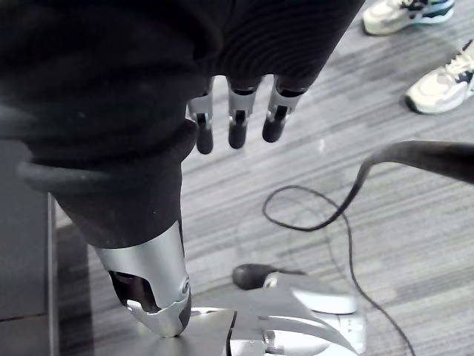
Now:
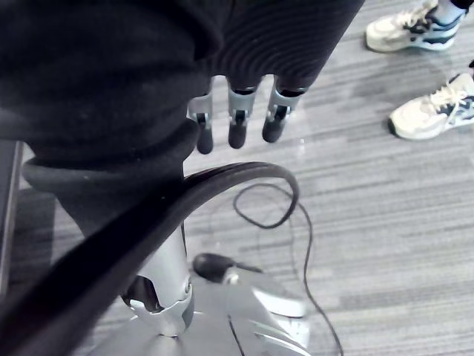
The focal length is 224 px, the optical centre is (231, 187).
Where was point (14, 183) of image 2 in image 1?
[50, 222]
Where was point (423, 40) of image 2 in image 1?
[422, 16]
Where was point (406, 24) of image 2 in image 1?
[403, 3]
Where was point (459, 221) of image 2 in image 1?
out of view
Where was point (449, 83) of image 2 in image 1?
[463, 51]
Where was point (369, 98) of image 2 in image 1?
[380, 81]
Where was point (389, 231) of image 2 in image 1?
[433, 210]
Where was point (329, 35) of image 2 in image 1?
on the gripper
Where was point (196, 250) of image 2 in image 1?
[233, 262]
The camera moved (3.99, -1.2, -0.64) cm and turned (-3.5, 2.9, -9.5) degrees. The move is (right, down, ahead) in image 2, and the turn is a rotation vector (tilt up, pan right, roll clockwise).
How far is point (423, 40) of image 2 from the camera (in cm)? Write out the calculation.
Same point in image 1: (422, 16)
Lens distortion: too large to triangulate
Estimated depth: about 60.2 cm
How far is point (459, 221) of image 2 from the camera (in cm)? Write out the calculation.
Same point in image 1: out of view, so can't triangulate
Estimated depth: about 52.3 cm
